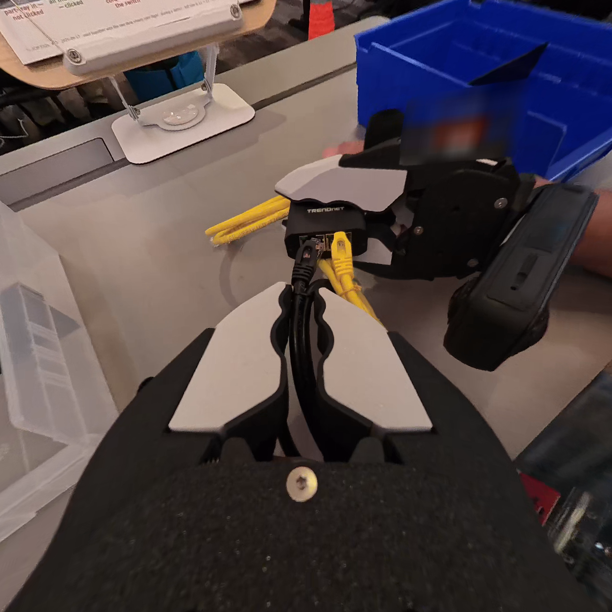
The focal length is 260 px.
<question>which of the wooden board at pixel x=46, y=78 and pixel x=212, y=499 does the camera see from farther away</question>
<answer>The wooden board at pixel x=46, y=78</answer>
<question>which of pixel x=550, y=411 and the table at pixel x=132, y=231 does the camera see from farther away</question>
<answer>The table at pixel x=132, y=231</answer>
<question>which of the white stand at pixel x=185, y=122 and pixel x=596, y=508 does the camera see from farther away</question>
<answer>The white stand at pixel x=185, y=122</answer>
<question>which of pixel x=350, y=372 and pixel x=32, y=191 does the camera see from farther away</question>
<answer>Pixel x=32, y=191</answer>
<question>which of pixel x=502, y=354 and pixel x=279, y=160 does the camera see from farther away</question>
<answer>Pixel x=279, y=160</answer>
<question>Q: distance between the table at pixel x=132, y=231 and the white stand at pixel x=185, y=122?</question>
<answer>23.7 centimetres</answer>
